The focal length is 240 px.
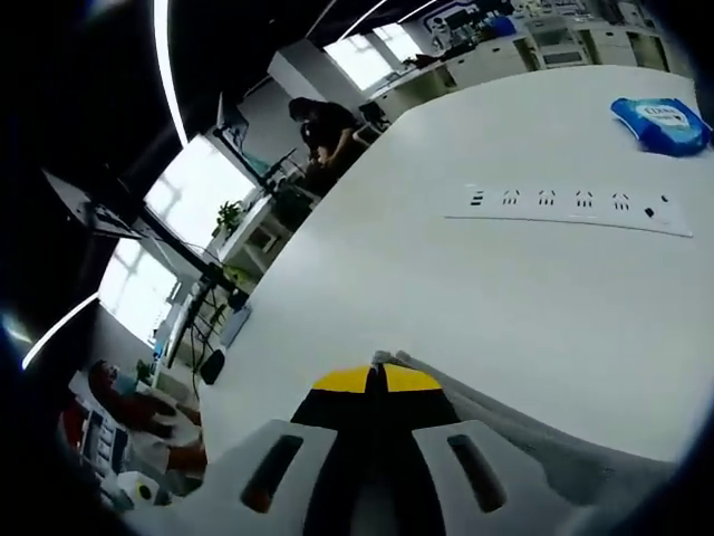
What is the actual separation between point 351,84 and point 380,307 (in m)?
4.623

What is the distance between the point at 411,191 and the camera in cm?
35.9

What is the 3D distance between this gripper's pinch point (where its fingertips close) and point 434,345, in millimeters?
64

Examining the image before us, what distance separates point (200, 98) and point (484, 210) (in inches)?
172.91

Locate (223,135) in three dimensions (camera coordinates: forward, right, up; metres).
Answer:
(1.351, -1.115, 0.940)

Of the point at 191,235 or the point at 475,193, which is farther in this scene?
the point at 191,235

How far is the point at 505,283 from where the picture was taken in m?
0.168

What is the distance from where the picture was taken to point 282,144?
3.896 meters

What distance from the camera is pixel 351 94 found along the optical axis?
138.49 inches

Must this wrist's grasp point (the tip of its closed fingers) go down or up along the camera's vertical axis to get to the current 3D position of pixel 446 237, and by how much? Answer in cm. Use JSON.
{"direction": "up", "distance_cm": 7.9}

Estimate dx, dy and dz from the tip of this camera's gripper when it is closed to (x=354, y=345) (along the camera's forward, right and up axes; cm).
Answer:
(10.4, -2.8, -3.3)

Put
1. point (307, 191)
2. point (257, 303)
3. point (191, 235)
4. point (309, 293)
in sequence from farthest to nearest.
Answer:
point (191, 235), point (307, 191), point (257, 303), point (309, 293)

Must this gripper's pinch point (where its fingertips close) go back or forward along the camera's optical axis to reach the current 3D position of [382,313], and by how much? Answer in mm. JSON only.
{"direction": "forward", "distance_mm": 108}

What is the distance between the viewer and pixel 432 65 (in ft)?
6.787

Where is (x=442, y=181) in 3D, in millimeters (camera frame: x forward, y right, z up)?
(320, 104, 114)

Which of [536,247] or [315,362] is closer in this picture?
[536,247]

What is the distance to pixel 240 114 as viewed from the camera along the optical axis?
1.135 meters

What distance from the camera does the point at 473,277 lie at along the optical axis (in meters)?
0.192

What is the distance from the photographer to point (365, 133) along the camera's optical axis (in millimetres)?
1742

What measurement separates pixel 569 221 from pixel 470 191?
0.444ft

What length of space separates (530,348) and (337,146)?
81.97 inches

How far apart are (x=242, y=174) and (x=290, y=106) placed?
9.015 ft

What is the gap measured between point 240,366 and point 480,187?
48.8 centimetres

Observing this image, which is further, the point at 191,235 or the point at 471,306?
the point at 191,235

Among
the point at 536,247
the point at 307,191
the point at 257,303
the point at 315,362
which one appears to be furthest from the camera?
the point at 307,191

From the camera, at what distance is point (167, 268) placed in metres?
3.017

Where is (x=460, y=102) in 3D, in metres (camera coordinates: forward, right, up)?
(0.514, 0.248, 0.437)
